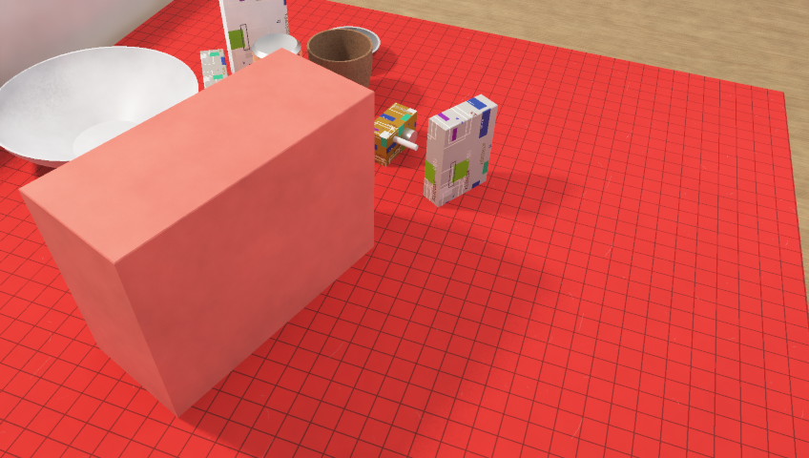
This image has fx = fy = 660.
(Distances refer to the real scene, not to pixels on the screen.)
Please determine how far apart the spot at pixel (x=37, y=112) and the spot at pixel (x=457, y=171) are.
approx. 50.0 cm

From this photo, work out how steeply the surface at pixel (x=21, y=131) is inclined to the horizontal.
approx. 41 deg

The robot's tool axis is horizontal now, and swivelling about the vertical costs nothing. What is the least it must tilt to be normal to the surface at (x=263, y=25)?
approx. 0 deg

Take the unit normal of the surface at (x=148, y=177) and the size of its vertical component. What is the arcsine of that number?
approx. 90 deg

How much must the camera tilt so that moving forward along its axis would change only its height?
approx. 45 deg

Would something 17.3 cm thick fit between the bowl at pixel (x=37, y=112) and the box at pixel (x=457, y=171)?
yes

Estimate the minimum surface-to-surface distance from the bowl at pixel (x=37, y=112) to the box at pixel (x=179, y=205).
approx. 12.9 cm

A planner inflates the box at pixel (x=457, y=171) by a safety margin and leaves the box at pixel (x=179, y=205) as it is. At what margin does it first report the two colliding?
approx. 9.3 cm

